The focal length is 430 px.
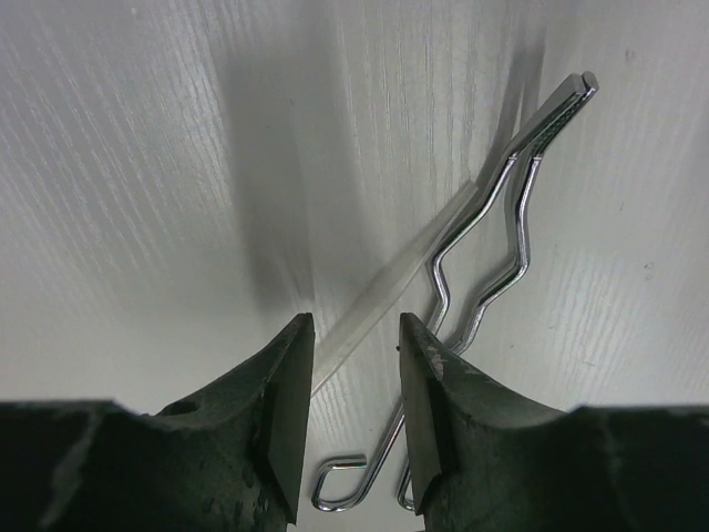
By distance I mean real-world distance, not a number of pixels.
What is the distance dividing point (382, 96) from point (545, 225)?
0.234 feet

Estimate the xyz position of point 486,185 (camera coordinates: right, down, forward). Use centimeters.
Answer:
(3.9, -2.5, 13.5)

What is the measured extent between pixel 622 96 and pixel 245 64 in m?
0.105

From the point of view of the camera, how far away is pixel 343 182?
12.9 cm

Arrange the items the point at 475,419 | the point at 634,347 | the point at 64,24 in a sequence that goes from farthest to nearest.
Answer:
the point at 634,347, the point at 64,24, the point at 475,419

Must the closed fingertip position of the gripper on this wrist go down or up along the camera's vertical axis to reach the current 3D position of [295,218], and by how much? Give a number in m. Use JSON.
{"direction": "up", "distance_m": 0.034}

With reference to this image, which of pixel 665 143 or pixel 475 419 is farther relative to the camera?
pixel 665 143

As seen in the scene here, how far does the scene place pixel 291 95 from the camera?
114 mm

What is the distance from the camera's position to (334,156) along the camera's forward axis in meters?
0.125

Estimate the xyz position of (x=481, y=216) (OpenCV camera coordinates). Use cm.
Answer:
(3.8, -1.6, 13.9)

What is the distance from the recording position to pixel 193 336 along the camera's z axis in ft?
0.519

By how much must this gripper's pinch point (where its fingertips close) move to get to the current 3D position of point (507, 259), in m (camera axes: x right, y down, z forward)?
(0.054, -0.021, 0.003)

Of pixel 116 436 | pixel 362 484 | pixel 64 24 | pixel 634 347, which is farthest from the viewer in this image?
pixel 362 484

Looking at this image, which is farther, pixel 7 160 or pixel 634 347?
pixel 634 347

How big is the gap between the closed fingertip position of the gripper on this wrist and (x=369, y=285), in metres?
0.014

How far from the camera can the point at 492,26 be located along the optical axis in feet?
0.357

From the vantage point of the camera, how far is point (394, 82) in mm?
114

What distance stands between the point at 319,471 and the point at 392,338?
0.097m

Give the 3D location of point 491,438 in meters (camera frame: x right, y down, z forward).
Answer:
(0.013, 0.018, 0.045)

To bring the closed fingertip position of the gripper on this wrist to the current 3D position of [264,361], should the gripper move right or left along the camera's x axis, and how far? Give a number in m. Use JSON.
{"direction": "left", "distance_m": 0.020}

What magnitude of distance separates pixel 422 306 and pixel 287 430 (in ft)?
0.269

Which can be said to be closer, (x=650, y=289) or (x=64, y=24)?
(x=64, y=24)

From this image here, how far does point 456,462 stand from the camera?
0.061 m

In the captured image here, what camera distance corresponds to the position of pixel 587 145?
13.0 cm

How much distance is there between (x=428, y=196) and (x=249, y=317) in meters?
0.076

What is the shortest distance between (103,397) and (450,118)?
0.168 m

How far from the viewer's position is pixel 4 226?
0.415 feet
